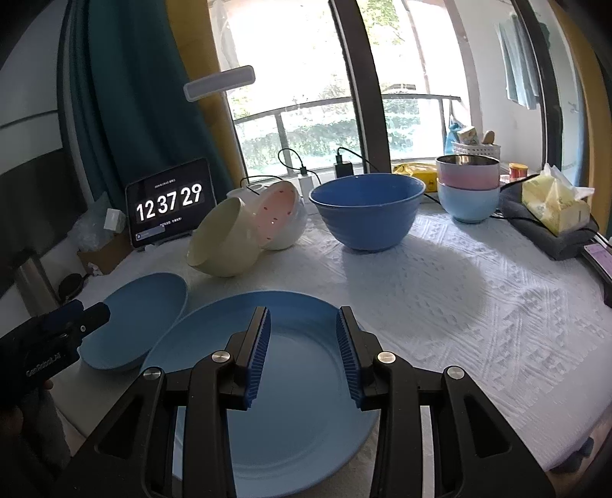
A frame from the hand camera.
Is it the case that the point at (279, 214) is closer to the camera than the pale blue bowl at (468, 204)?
No
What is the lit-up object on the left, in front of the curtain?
It is a black screen showing the time in white digits.
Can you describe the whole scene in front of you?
I'm looking at a table covered with a white textured cloth, holding plates, several bowls and a digital clock display. Behind it are large windows with a teal and yellow curtain on the left, and my black gripper is in the foreground.
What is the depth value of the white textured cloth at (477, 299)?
Depth: 19.1 centimeters.
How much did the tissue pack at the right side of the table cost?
I can't tell from the image.
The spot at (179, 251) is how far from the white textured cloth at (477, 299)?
I get 50.9 centimeters.
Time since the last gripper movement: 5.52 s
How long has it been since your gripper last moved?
My gripper last moved 5.52 s ago.
